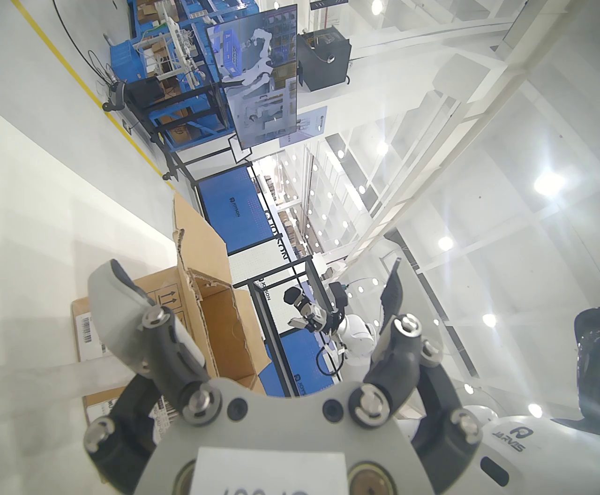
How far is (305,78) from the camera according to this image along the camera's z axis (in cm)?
309.4

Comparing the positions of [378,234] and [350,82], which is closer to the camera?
[350,82]

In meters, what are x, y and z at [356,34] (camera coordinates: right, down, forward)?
(1.141, -3.512, 3.421)

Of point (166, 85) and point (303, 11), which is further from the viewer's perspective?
point (303, 11)

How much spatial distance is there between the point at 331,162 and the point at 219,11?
11.278 feet

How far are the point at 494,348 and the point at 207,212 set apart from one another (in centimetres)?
630.3

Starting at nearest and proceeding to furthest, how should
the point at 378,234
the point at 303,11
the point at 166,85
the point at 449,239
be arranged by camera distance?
the point at 166,85 → the point at 303,11 → the point at 449,239 → the point at 378,234

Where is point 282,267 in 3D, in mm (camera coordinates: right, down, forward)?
(-22, 83, 1185)

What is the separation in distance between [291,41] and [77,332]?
3.019 meters

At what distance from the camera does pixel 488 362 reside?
454.4 centimetres

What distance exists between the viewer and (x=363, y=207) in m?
5.758

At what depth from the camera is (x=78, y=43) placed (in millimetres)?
1689

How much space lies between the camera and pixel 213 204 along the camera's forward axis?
3.826 metres

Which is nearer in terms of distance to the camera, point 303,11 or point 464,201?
point 303,11

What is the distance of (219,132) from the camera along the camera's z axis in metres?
3.074

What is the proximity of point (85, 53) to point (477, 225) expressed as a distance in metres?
6.255

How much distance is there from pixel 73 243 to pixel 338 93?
12.794 ft

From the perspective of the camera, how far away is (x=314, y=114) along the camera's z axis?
131.34 inches

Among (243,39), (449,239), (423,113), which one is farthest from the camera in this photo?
(449,239)

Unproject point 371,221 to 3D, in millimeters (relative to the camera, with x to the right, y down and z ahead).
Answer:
(2223, -806, 5888)

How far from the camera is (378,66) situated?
10.899 feet

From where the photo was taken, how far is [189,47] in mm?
2659

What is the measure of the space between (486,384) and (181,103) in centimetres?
756.8
